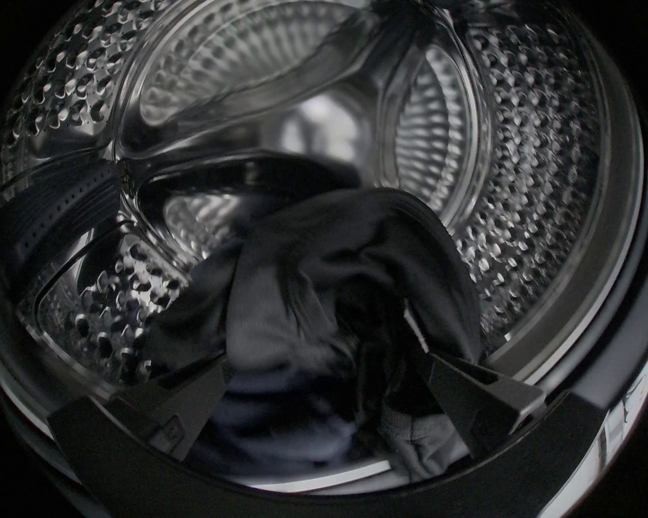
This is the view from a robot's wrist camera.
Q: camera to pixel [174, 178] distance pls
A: ~14.6 cm
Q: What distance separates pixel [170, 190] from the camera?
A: ~15.3 cm
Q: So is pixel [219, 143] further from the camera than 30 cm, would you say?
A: No
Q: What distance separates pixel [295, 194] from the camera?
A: ~17.1 cm
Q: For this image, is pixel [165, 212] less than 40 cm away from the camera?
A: Yes
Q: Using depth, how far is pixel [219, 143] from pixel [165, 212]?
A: ~12.0 cm
